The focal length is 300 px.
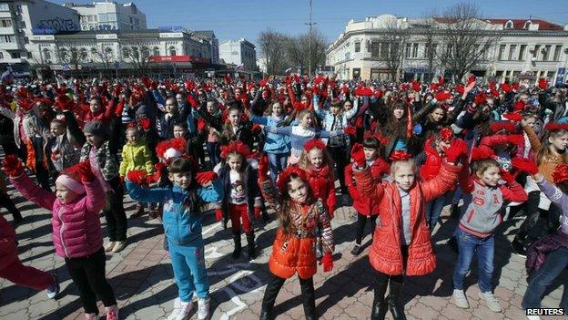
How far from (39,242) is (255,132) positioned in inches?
159

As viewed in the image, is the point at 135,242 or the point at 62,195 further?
the point at 135,242

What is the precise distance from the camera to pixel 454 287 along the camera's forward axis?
3.47 metres

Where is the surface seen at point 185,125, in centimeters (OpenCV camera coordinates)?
(-187, -66, 570)

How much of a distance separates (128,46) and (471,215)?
214 ft

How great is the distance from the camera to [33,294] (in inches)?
144

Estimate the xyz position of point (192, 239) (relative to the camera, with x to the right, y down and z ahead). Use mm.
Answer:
(-926, 802, 3043)

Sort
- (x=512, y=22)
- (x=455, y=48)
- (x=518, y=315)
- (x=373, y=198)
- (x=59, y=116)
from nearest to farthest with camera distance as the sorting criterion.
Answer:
(x=373, y=198)
(x=518, y=315)
(x=59, y=116)
(x=455, y=48)
(x=512, y=22)

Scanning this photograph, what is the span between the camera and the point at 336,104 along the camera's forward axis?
6.53 m

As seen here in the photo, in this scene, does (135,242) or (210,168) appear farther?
(210,168)

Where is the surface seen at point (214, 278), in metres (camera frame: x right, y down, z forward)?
(-0.91, 1.55, 3.93)

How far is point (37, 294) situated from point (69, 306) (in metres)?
0.61

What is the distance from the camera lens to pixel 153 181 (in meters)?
2.88

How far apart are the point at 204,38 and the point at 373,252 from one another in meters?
82.9

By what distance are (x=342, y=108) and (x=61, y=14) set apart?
8294cm

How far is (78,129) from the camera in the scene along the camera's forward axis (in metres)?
4.58

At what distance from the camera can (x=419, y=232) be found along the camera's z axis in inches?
108

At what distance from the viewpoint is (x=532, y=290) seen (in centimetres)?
312

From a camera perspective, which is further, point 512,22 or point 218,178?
point 512,22

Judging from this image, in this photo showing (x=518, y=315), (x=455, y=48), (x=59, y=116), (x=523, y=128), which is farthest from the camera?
(x=455, y=48)

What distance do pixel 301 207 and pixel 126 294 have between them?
8.24 ft

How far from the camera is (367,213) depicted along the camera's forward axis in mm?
3865

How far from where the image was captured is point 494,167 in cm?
293
